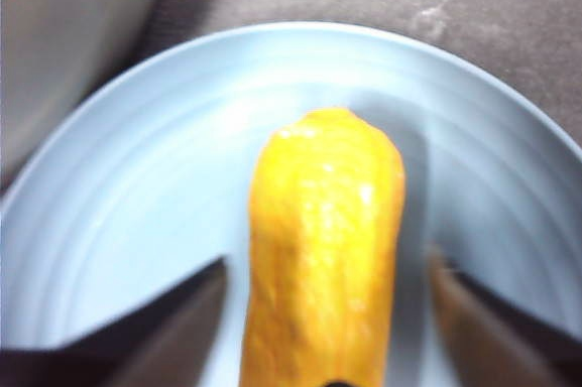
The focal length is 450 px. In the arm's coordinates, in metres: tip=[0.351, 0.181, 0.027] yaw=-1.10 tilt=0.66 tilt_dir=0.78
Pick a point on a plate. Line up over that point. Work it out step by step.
Plate: at (131, 197)
Going straight down, the gripper lands at: (330, 265)
Offset right in the image ≈ -0.073 m
Offset up in the image ≈ 0.025 m
Image right, in the arm's axes = (cos(yaw), sin(yaw)) = (cos(-1.10), sin(-1.10)) = (0.454, -0.891)
Image up, in the arm's axes = (-sin(yaw), cos(yaw)) = (0.891, 0.454)
Move = offset right · image right + offset up · image up = -0.073 · (0.454, -0.891) + 0.025 · (0.891, 0.454) = (-0.011, 0.076) m
New position = tip + move = (0.351, 0.181) + (-0.011, 0.076) = (0.340, 0.257) m
Distance to move = √((-0.011)² + 0.076²) = 0.077 m
Lined up before the move (within 0.02 m)? 0.077 ≥ 0.02, so no
